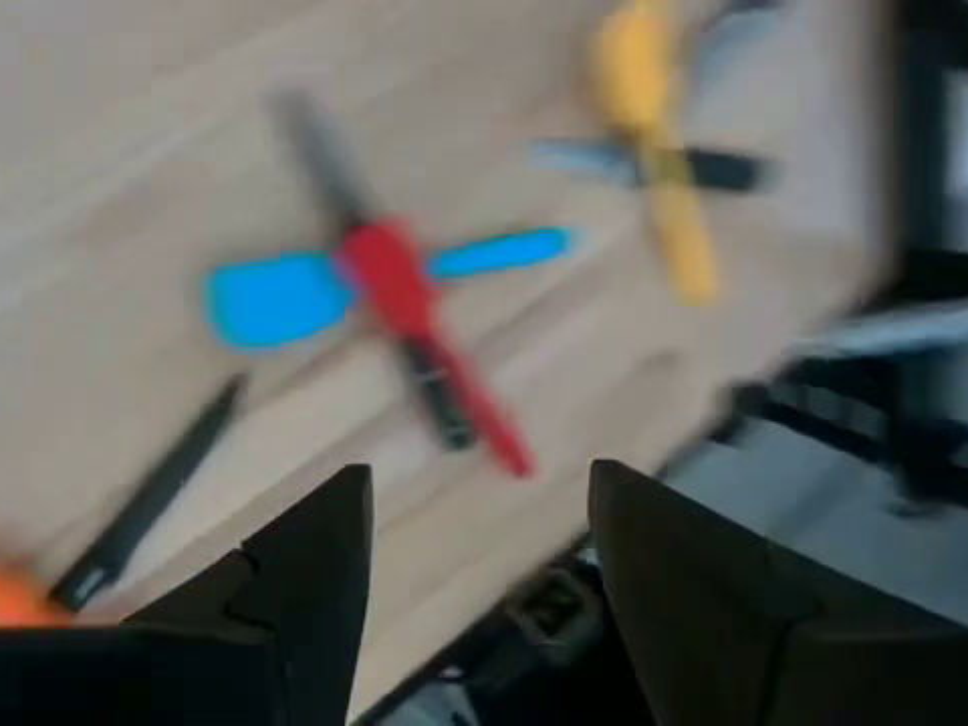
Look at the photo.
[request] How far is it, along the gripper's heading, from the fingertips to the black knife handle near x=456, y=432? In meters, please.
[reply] 0.24 m.
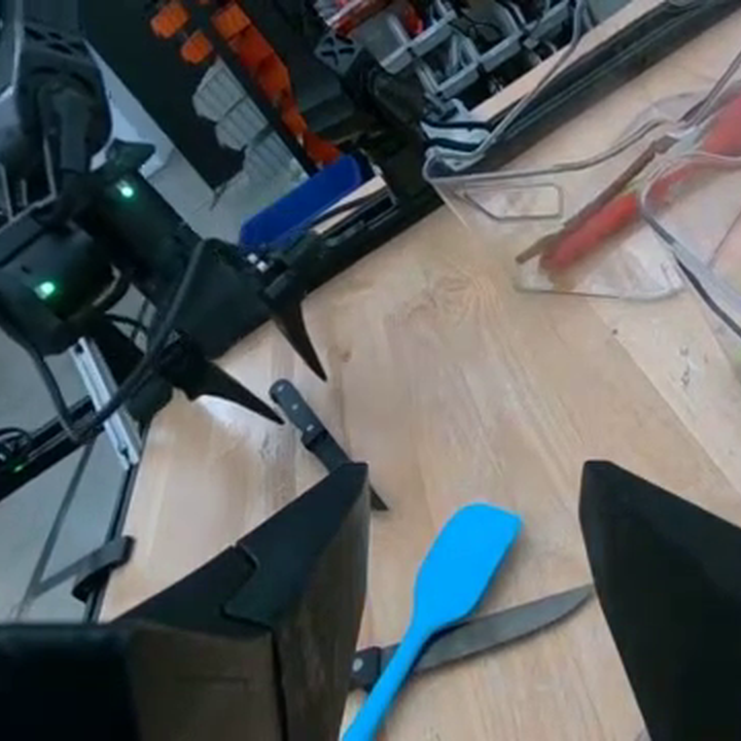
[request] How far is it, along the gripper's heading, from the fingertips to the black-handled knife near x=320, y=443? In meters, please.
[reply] 0.33 m.
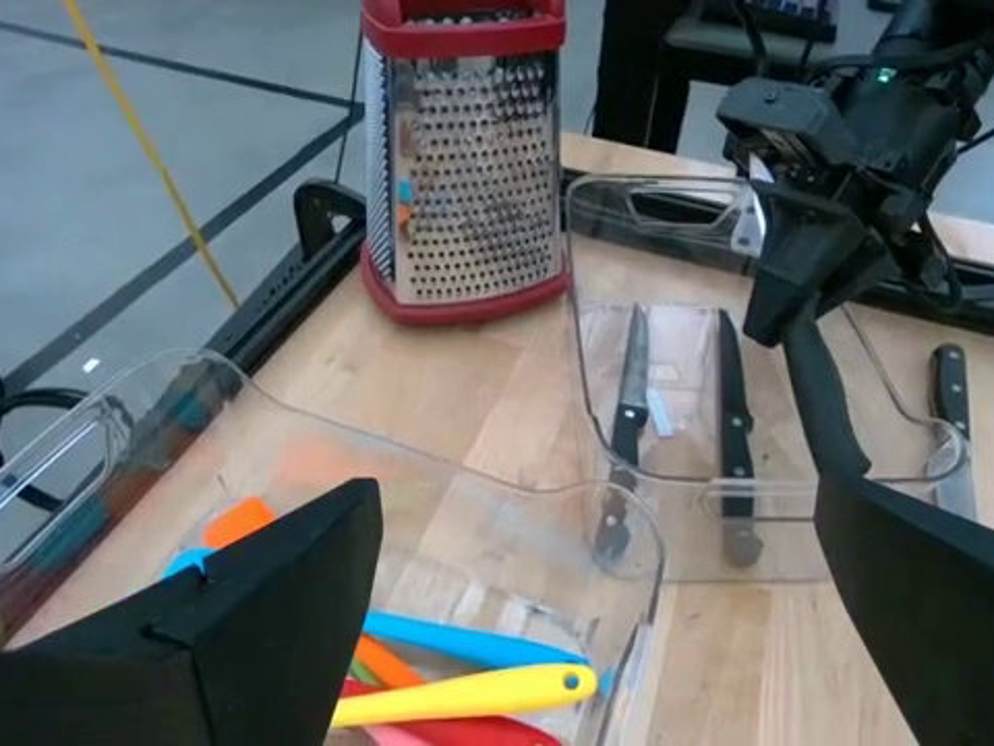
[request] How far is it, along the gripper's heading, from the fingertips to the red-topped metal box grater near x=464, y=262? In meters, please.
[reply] 0.37 m.
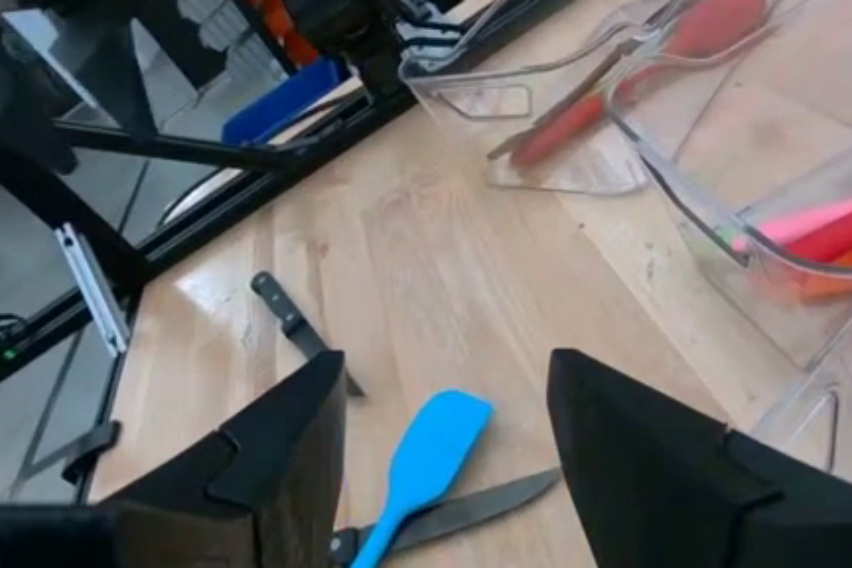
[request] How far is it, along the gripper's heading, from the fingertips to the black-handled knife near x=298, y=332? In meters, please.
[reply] 0.33 m.
